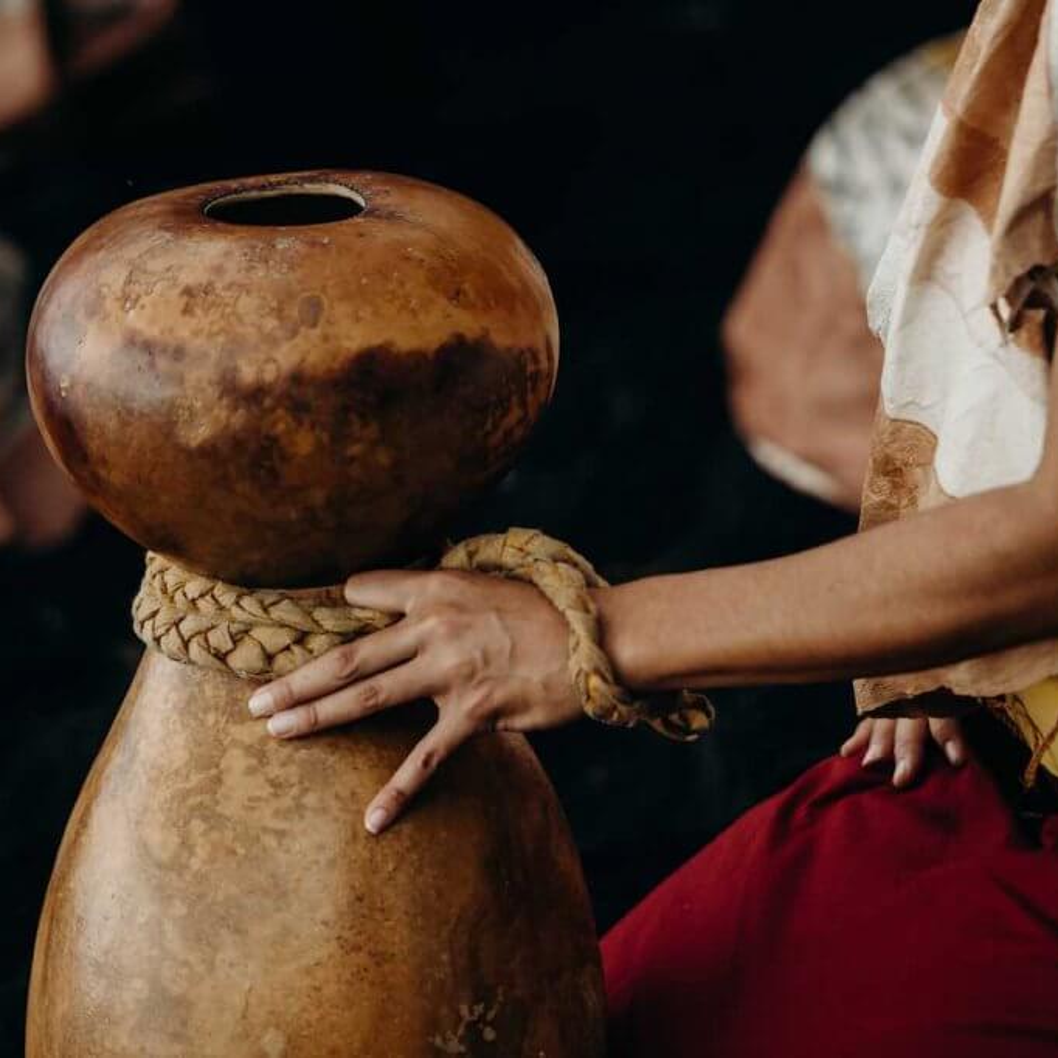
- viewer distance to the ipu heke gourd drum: 118.9 cm.
